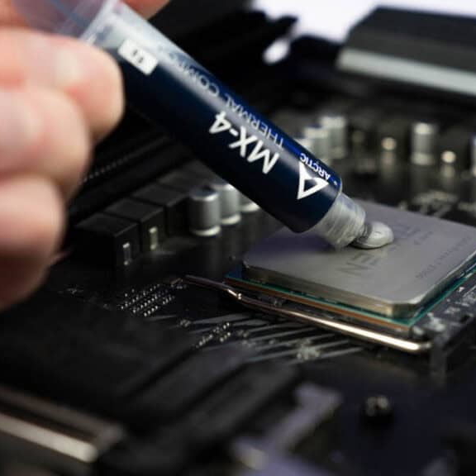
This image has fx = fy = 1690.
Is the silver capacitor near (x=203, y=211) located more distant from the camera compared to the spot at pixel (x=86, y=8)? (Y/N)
Y
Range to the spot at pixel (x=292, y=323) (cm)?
33.5 centimetres
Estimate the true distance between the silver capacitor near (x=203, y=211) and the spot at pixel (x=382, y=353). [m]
0.066 metres
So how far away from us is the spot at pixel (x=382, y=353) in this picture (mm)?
326 millimetres
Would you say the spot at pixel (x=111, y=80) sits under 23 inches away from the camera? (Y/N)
Y
